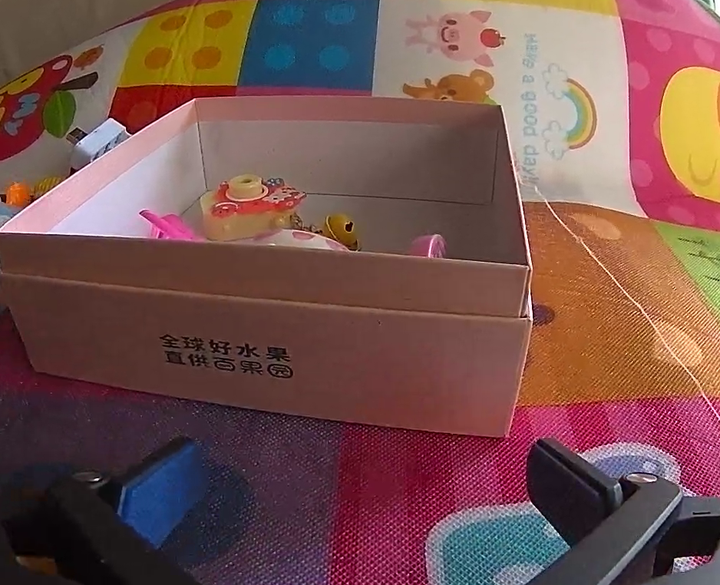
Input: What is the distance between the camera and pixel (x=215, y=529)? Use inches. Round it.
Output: 7 in.
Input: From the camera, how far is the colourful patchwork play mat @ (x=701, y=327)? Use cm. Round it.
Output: 26 cm.
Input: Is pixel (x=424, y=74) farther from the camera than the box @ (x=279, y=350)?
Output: Yes.
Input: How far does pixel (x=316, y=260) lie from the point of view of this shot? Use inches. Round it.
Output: 7 in.
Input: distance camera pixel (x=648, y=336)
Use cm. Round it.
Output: 25 cm.
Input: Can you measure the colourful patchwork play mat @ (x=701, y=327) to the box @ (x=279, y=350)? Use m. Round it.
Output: 0.22 m.
